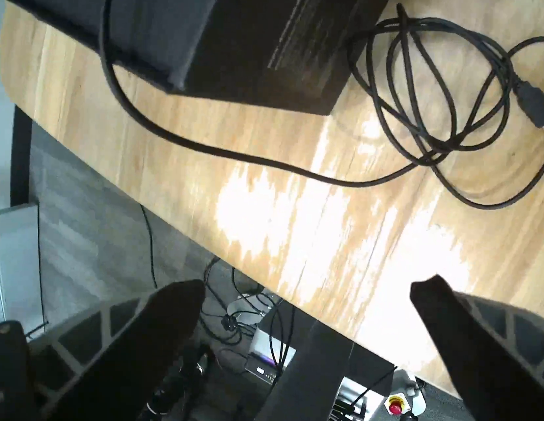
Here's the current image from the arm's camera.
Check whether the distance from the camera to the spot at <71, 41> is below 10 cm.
No
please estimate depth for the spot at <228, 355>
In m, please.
I'd say 1.369 m.
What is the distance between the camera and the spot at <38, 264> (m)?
About 1.882 m.
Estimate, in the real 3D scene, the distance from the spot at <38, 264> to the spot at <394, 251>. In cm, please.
Looks like 226.6 cm.
